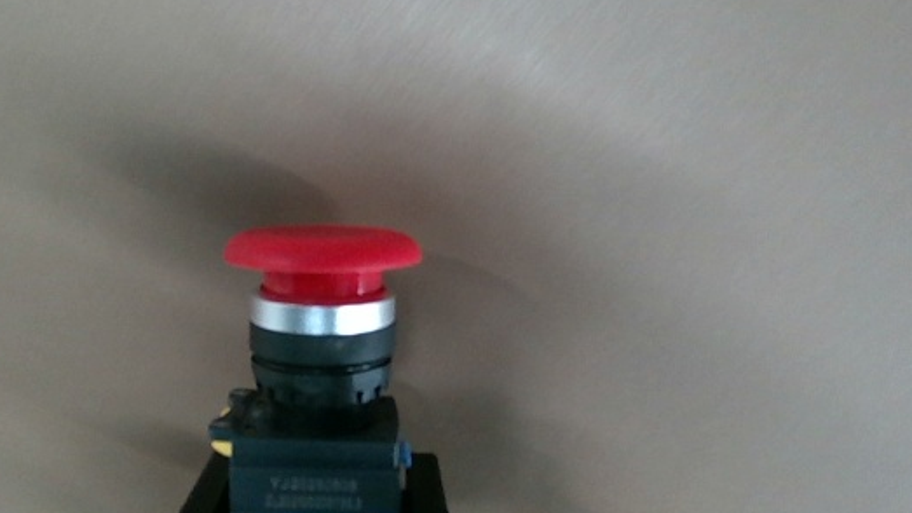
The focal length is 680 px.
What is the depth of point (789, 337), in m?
0.16
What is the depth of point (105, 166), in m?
0.16
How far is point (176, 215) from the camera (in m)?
0.16
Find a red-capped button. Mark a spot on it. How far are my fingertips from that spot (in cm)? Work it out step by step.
Where the fingertips would meet: pixel (327, 494), depth ≈ 16.4 cm
Red-capped button: pixel (311, 264), depth ≈ 12.5 cm
Forward = object depth - fingertip depth = 12.5 - 16.4 = -3.9 cm
Right of the fingertips ≈ 0.0 cm
Down from the fingertips ≈ -5.7 cm
Total distance = √(forward² + right² + down²) = √((-3.9)² + 0.0² + (-5.7)²) = 6.9 cm
